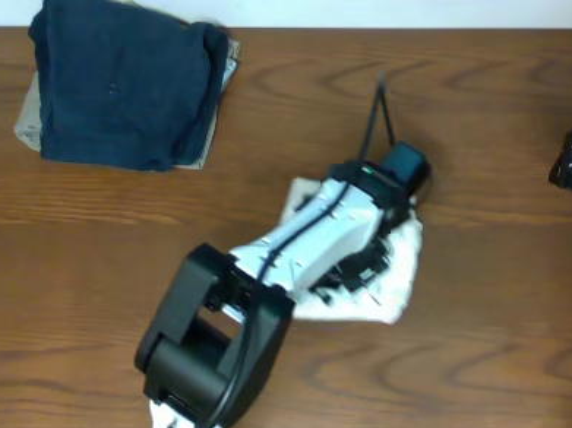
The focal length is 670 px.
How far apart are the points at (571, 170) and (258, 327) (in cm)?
42.7
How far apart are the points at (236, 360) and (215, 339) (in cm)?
3.8
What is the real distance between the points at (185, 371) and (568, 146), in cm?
48.0
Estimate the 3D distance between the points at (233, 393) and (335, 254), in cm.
17.1
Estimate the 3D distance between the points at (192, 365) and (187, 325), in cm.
3.2
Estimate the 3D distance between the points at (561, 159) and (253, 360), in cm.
47.1
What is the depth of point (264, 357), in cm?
50.1
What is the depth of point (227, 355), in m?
0.499
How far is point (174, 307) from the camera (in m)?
0.509
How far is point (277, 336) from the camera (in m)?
0.502
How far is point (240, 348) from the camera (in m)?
0.495
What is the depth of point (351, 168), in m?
0.666
